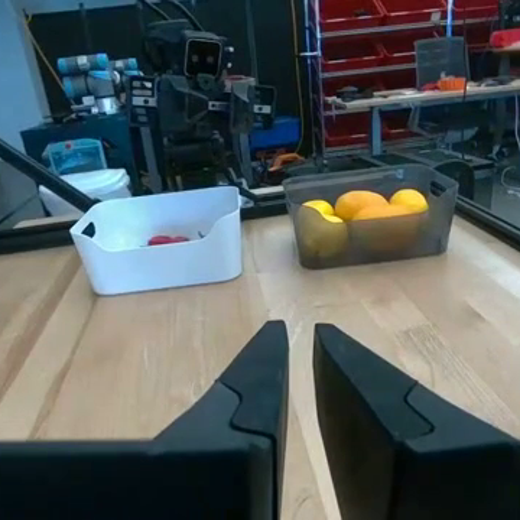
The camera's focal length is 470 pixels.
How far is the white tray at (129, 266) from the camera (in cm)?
53.1
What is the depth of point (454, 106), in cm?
337.8
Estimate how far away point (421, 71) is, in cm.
341.7
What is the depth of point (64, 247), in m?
0.72
